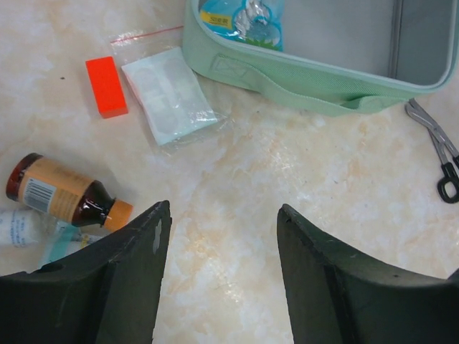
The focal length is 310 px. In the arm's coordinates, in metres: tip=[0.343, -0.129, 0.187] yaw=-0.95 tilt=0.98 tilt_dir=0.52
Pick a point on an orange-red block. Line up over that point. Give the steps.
Orange-red block: at (109, 96)
Where the gripper would land: (194, 208)
Offset right in the picture ≈ -0.082 m
Offset up in the picture ≈ 0.103 m
Picture right, in the arm's axes = (cos(yaw), sin(yaw)) = (cos(-0.95), sin(-0.95)) = (0.582, -0.813)
Picture up, in the arm's axes = (-sin(yaw), cos(yaw)) = (0.813, 0.582)
Move = offset right · picture right + offset up · picture up = -0.082 · (0.582, -0.813) + 0.103 · (0.813, 0.582) = (0.036, 0.127) m
Goal = tip + move = (0.343, -0.129) + (0.036, 0.127) = (0.379, -0.002) m
Length of the move = √(0.036² + 0.127²) = 0.132 m
Lined up before moving (within 0.02 m)? 0.132 ≥ 0.02, so no
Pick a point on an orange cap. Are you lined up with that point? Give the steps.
Orange cap: at (120, 213)
Where the gripper would land: (194, 208)
Offset right in the picture ≈ -0.068 m
Offset up in the picture ≈ -0.004 m
Picture right, in the arm's axes = (cos(yaw), sin(yaw)) = (cos(-0.95), sin(-0.95)) = (0.582, -0.813)
Picture up, in the arm's axes = (-sin(yaw), cos(yaw)) = (0.813, 0.582)
Move = offset right · picture right + offset up · picture up = -0.068 · (0.582, -0.813) + (-0.004) · (0.813, 0.582) = (-0.043, 0.053) m
Goal = tip + move = (0.343, -0.129) + (-0.043, 0.053) = (0.300, -0.076) m
Length of the move = √((-0.043)² + 0.053²) = 0.068 m
Lined up (within 0.02 m)? 0.068 ≥ 0.02, so no
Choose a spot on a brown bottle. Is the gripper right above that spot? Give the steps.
Brown bottle: at (58, 191)
Where the gripper would land: (194, 208)
Offset right in the picture ≈ -0.116 m
Offset up in the picture ≈ 0.014 m
Picture right, in the arm's axes = (cos(yaw), sin(yaw)) = (cos(-0.95), sin(-0.95)) = (0.582, -0.813)
Picture up, in the arm's axes = (-sin(yaw), cos(yaw)) = (0.813, 0.582)
Move = offset right · picture right + offset up · picture up = -0.116 · (0.582, -0.813) + 0.014 · (0.813, 0.582) = (-0.056, 0.102) m
Goal = tip + move = (0.343, -0.129) + (-0.056, 0.102) = (0.287, -0.027) m
Length of the move = √((-0.056)² + 0.102²) = 0.116 m
Lined up (within 0.02 m)? 0.116 ≥ 0.02, so no
